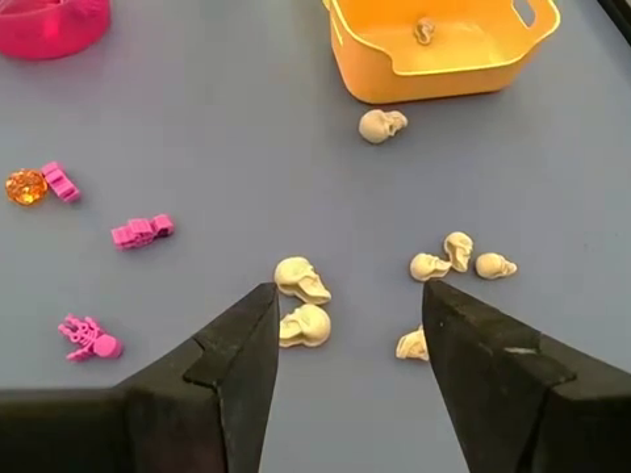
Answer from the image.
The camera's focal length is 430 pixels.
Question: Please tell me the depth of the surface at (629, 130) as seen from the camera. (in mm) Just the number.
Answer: 329

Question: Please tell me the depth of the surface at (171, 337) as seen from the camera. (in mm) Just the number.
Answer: 232

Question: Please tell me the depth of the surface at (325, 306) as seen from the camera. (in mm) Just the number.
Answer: 246

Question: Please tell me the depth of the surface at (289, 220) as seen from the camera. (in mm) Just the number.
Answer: 272

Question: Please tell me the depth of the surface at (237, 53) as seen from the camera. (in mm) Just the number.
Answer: 346

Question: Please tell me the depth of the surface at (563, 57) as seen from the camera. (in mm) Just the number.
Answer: 367

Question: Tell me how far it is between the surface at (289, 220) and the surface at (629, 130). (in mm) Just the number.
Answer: 274

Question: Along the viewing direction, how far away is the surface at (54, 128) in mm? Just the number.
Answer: 298

